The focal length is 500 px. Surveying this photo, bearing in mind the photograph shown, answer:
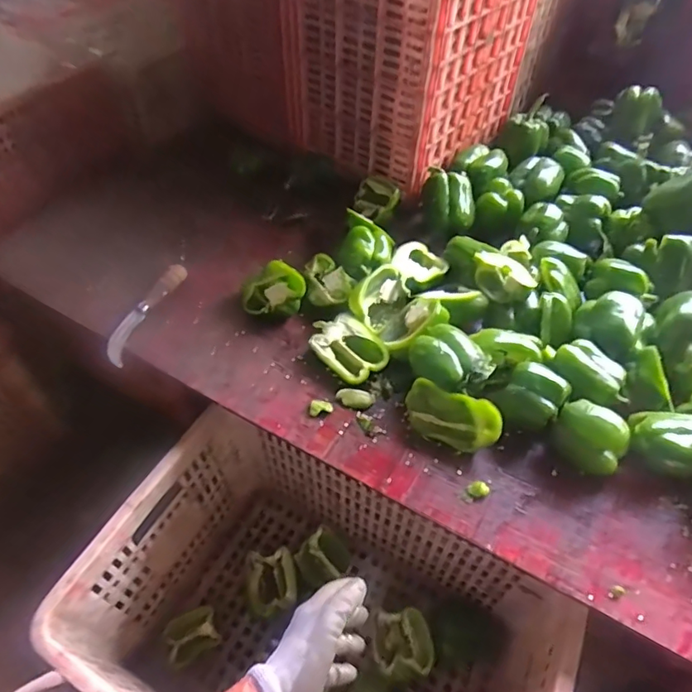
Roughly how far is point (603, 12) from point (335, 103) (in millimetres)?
761

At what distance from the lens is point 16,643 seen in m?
1.170

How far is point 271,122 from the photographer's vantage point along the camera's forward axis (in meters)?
1.194

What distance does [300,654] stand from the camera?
399mm

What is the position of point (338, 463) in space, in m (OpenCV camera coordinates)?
(-0.009, 0.142, 0.603)

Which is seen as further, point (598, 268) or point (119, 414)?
point (119, 414)

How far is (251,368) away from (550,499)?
0.426 meters

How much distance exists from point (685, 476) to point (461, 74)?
72.9cm

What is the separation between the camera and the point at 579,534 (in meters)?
0.549

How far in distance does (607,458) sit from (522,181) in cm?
58.9

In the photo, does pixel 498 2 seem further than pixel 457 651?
Yes

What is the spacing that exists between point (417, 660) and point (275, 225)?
0.825 meters

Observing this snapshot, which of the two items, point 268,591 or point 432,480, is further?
point 268,591

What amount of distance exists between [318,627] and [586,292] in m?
0.610

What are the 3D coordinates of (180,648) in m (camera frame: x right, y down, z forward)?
(-0.267, 0.490, 0.805)

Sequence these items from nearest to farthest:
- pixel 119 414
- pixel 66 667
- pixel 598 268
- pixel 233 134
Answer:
pixel 66 667
pixel 598 268
pixel 233 134
pixel 119 414

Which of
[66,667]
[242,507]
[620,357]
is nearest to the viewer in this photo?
[66,667]

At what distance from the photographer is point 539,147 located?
110.8 centimetres

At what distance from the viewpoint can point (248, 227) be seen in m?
1.061

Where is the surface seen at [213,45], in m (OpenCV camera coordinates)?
(-0.301, -0.683, 1.133)

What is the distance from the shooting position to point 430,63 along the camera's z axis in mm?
780

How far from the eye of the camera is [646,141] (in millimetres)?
1117

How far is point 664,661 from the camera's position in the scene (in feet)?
2.390
